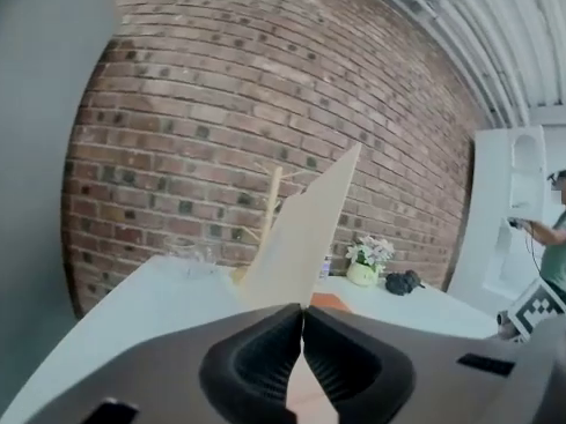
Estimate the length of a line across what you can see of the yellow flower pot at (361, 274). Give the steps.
True span ≈ 12.3 cm
Opposite edges: (348, 270), (377, 281)
Apparent span = √((377 - 348)² + (281 - 270)²) = 31 px
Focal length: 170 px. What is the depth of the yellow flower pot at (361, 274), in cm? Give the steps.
Distance from the camera = focal length · true span / apparent span = 170 · 12.3 / 31 = 67.5 cm
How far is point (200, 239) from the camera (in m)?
0.51
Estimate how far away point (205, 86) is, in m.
0.43
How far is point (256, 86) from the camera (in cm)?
48.5
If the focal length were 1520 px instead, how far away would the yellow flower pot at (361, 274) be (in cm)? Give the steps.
Distance from the camera = focal length · true span / apparent span = 1520 · 12.3 / 31 = 603.1 cm
